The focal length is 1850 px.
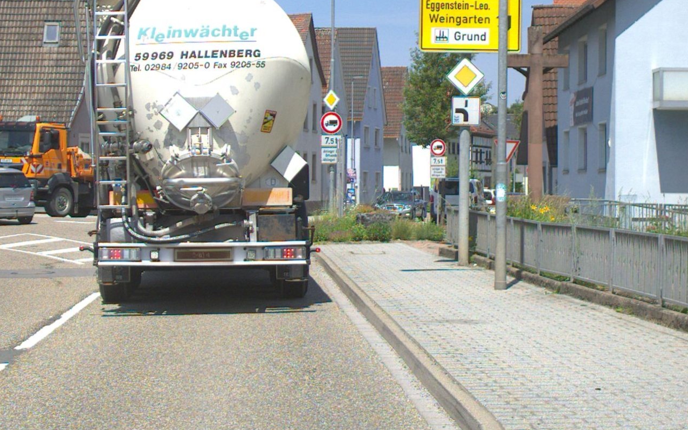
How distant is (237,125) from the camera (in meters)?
19.5

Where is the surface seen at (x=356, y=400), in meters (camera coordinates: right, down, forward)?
(0.08, 1.25, 12.57)

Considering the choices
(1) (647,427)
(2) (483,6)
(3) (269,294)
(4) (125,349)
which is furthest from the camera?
(2) (483,6)

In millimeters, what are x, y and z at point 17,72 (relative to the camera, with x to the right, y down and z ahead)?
(-12696, -5515, 71536)

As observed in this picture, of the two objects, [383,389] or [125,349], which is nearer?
[383,389]

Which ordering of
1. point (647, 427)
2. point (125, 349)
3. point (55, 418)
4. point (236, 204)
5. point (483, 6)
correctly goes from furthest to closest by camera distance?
point (483, 6) → point (236, 204) → point (125, 349) → point (55, 418) → point (647, 427)

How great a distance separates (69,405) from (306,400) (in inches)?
63.9

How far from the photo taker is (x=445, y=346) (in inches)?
601

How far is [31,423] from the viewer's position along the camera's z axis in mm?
11618

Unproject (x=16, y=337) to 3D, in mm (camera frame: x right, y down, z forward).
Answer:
(-3147, 1167, 17672)

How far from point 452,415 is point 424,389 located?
1369mm

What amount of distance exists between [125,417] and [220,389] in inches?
61.5

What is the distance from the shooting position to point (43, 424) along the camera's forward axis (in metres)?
11.4

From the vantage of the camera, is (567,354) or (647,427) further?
(567,354)

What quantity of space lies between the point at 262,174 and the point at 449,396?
7.79 m

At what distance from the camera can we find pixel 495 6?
2707 cm

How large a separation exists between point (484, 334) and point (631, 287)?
3.00 m

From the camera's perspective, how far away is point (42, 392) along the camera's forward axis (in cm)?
1315

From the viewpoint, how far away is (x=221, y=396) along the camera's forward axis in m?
12.9

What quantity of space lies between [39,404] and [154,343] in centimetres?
456

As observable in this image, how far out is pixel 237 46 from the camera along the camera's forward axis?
1960 centimetres

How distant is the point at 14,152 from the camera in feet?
190

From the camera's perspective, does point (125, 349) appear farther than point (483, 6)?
No
